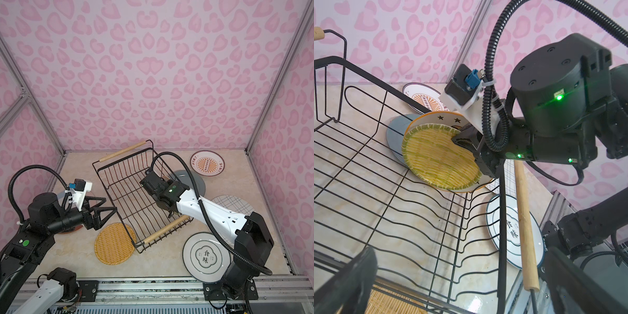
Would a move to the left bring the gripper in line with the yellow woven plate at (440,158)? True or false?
true
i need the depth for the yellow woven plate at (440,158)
It's 382mm away.
